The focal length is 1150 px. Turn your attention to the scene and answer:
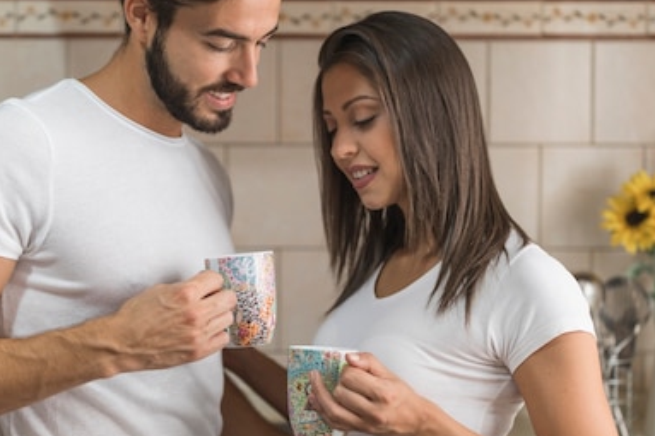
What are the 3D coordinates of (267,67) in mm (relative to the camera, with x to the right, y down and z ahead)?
(-105, -263, 2012)

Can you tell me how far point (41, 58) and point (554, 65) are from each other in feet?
2.94

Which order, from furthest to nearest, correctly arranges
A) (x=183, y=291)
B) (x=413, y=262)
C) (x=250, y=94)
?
1. (x=250, y=94)
2. (x=413, y=262)
3. (x=183, y=291)

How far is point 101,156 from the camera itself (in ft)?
3.94

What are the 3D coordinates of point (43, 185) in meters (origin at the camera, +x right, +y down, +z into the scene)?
(-0.29, -0.03, 1.15)

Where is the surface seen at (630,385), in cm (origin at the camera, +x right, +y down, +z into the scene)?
(50, 28, 193)

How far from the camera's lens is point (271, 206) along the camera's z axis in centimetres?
204

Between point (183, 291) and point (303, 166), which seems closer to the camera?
point (183, 291)

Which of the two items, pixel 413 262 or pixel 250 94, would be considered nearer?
pixel 413 262

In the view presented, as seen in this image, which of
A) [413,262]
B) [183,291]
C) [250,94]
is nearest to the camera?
[183,291]

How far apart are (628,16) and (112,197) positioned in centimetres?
118

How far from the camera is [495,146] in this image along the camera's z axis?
2053 millimetres

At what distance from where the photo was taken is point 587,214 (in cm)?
207

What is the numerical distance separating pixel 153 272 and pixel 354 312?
0.80 feet

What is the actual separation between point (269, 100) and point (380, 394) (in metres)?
1.00

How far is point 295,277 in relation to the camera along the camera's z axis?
6.71 ft

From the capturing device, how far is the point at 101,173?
119 cm

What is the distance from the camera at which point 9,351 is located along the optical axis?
110cm

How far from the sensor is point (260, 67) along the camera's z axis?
6.63 feet

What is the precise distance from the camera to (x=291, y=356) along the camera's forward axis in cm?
117

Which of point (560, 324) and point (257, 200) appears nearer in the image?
point (560, 324)

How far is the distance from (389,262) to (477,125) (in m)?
0.20

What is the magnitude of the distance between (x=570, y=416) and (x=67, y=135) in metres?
0.57
